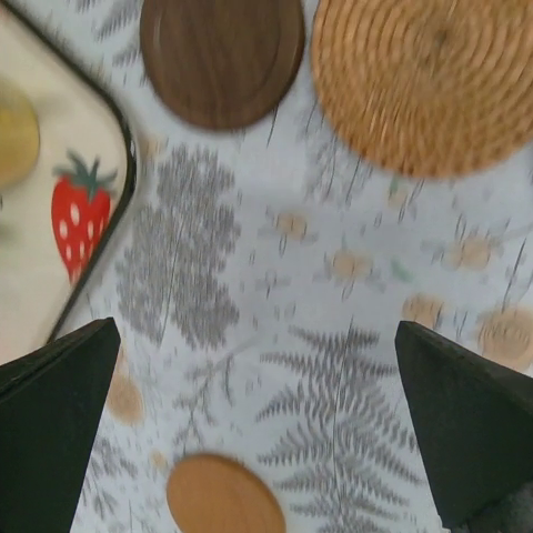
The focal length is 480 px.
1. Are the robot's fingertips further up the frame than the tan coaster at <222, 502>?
Yes
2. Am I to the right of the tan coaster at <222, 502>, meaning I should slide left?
Yes
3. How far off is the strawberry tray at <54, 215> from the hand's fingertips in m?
0.218
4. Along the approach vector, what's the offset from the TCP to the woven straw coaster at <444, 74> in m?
0.103
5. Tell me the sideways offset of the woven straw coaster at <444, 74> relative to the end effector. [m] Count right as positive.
0.076
